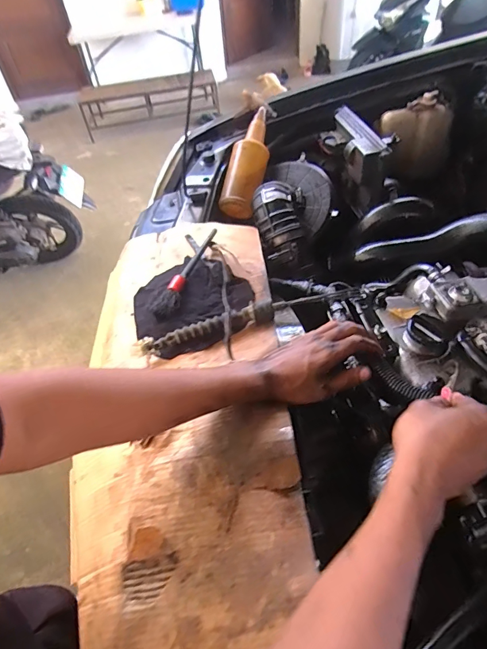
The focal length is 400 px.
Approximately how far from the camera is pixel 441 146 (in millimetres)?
1040

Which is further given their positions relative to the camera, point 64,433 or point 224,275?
point 224,275

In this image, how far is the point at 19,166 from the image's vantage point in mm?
1751

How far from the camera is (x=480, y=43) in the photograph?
104.2 cm

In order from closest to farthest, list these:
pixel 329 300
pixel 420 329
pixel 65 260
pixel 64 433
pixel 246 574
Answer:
pixel 64 433
pixel 246 574
pixel 420 329
pixel 329 300
pixel 65 260

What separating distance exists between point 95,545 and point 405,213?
78.6 centimetres

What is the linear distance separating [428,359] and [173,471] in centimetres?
37.7

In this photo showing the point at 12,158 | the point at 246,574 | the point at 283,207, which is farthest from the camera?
the point at 12,158

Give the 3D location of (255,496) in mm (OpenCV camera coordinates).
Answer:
(13, 186, 448)

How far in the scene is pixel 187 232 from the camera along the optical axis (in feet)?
2.630

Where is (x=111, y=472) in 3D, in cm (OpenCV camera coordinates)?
(-16.5, 18.4, 51.3)

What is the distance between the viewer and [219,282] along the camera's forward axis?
2.166 feet

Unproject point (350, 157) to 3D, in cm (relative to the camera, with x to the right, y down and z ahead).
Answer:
(24.4, -38.1, 90.3)

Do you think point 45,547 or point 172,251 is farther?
point 45,547

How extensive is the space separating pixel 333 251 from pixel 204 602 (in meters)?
0.687

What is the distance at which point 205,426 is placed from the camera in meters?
0.506

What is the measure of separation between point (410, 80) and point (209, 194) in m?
0.655

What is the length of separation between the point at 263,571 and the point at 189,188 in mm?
738

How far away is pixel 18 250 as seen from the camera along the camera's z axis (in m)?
2.126

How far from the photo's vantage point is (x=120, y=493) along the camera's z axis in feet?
1.593

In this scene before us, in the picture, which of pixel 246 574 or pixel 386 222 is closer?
pixel 246 574

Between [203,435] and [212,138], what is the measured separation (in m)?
0.782

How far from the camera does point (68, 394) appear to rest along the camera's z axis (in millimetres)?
351
